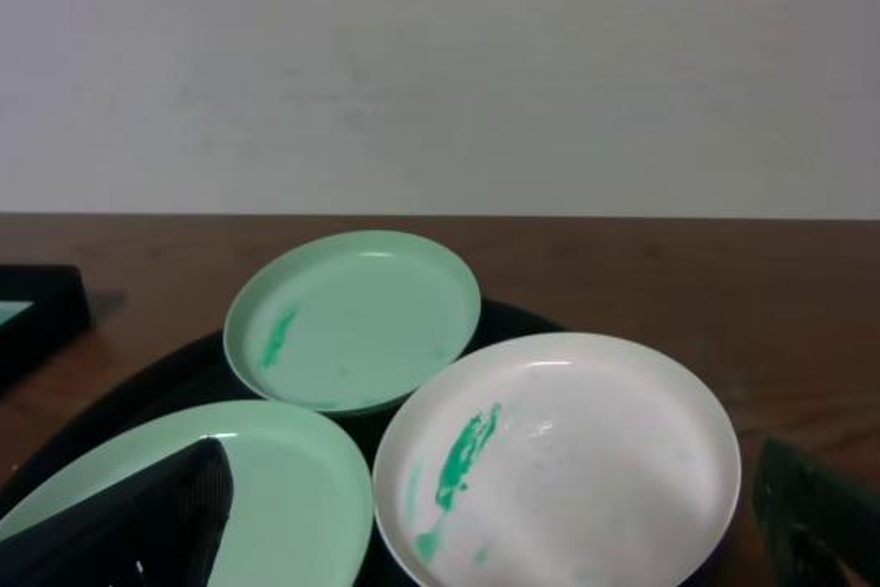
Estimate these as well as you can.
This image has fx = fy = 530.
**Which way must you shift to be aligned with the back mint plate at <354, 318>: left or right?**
left

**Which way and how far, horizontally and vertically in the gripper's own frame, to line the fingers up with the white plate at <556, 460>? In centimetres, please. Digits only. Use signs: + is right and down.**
[4.0, 13.4]

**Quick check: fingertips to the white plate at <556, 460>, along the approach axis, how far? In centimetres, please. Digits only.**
15.4

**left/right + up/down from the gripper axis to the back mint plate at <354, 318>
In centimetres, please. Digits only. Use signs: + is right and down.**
[-10.0, 11.6]

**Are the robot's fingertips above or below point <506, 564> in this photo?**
above

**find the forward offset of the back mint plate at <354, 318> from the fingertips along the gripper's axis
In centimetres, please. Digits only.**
28.7

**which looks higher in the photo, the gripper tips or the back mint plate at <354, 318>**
the back mint plate at <354, 318>

